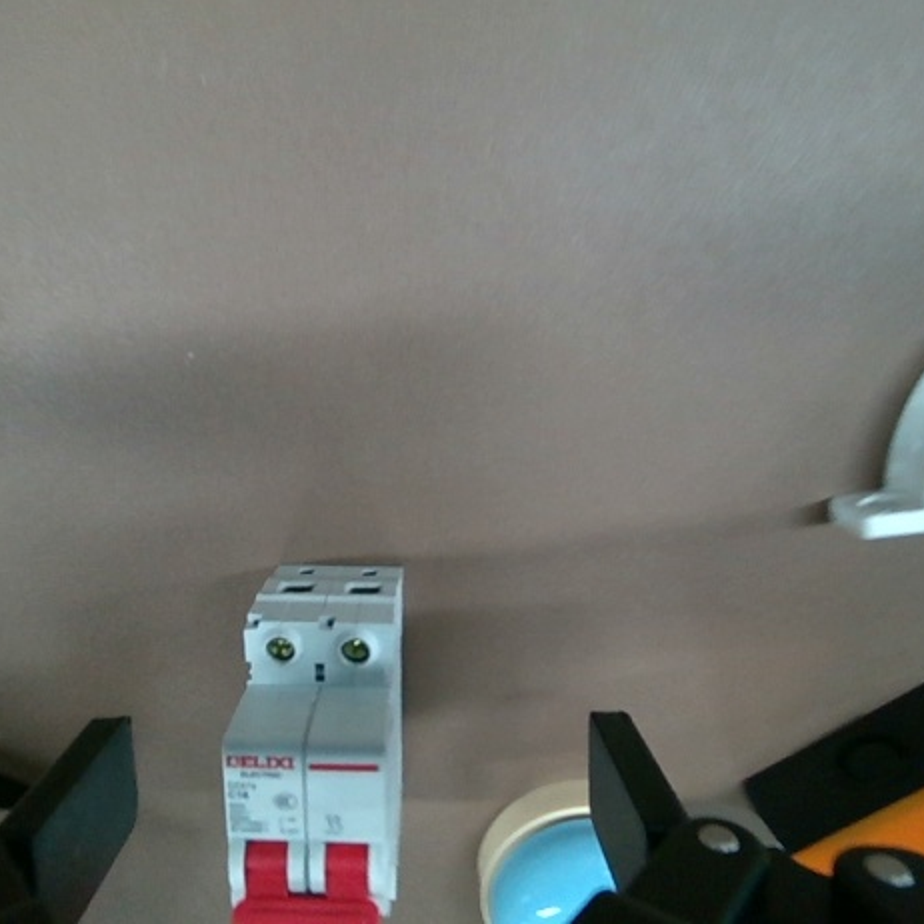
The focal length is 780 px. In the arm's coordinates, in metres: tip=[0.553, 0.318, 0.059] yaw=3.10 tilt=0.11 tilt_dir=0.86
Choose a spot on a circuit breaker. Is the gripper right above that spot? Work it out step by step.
Circuit breaker: at (313, 767)
Spot straight below the gripper: (365, 710)
Offset right in the image: about -0.011 m
Offset up in the image: about -0.008 m
Image right, in the arm's axes = (cos(yaw), sin(yaw)) = (cos(3.10), sin(3.10)) = (-0.999, 0.042)
Image up, in the arm's axes = (-sin(yaw), cos(yaw)) = (-0.042, -0.999)
Move = offset right * image right + offset up * image up = -0.011 * (-0.999, 0.042) + (-0.008) * (-0.042, -0.999) = (0.011, 0.008) m
New position = tip + move = (0.553, 0.318) + (0.011, 0.008) = (0.564, 0.326) m
Distance to move = sqrt(0.011^2 + 0.008^2) = 0.014 m
Lined up (within 0.02 m)? 0.014 < 0.02, so yes
